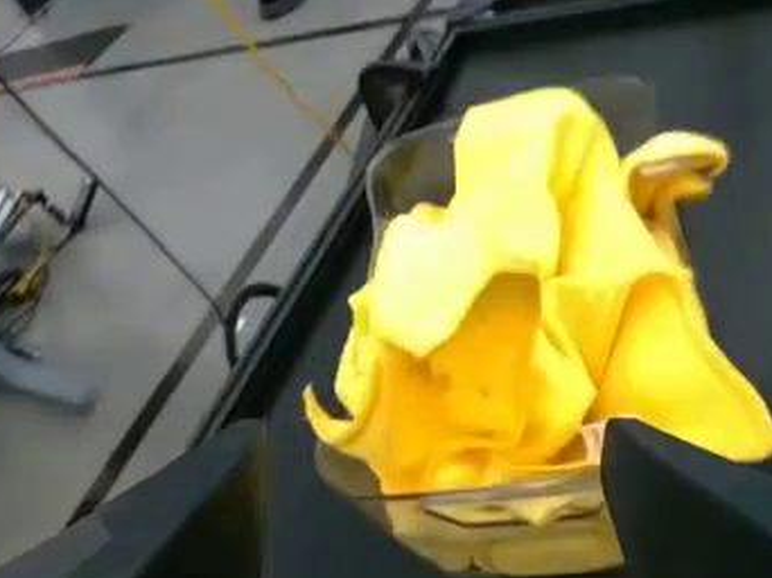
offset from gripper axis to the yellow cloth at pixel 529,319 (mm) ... 46 right, then 28 down
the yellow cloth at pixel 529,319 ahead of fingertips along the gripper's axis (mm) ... 153
